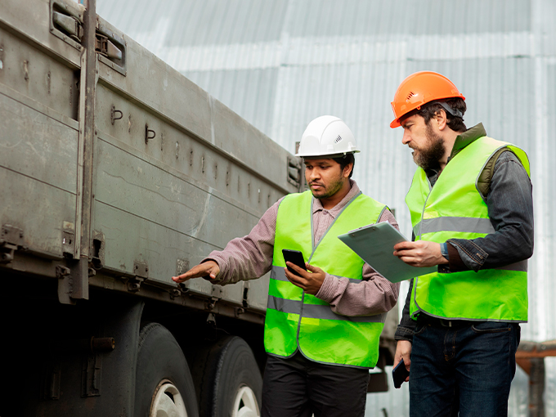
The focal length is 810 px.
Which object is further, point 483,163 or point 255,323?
point 255,323

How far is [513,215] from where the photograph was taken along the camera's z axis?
314 cm

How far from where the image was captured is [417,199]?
3.72 metres

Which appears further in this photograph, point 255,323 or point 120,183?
point 255,323

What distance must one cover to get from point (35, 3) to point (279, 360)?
2036mm

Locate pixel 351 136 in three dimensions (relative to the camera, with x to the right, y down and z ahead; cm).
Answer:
(38, -38, 419)

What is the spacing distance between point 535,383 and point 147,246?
921cm

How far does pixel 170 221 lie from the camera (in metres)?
4.93

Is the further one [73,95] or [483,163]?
[73,95]

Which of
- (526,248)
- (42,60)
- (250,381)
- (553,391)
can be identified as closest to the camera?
(526,248)

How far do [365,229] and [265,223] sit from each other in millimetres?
1039

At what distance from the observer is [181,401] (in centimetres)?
516

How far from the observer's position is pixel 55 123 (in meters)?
3.79

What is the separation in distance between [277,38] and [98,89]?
1229 centimetres

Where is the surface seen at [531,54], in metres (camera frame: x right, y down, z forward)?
(4.63, -2.82, 14.79)

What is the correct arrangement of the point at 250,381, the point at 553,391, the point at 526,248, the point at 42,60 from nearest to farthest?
the point at 526,248 → the point at 42,60 → the point at 250,381 → the point at 553,391

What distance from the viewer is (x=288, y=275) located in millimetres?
3658

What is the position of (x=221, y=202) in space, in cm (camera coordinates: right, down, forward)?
(-40, -4, 572)

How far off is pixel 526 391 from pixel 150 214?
9462 millimetres

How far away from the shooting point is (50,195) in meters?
3.71

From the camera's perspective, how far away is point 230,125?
5927 millimetres

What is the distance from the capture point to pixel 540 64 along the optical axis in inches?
577

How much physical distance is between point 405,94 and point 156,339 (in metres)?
2.30
